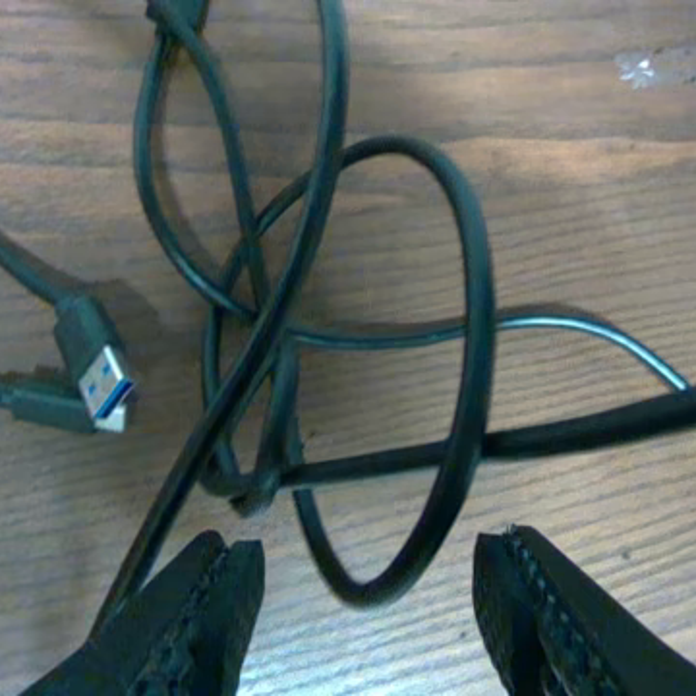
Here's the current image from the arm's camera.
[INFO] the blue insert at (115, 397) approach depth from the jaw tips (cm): 6
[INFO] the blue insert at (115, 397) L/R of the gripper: left
